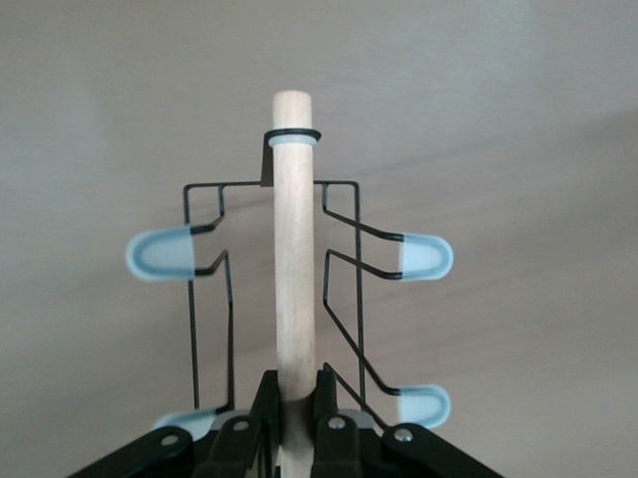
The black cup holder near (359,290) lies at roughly 42.1 cm from the camera.
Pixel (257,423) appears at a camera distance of 11.9 cm.
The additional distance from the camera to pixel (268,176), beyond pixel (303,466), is 14.5 cm.
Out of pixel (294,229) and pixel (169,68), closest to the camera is pixel (294,229).
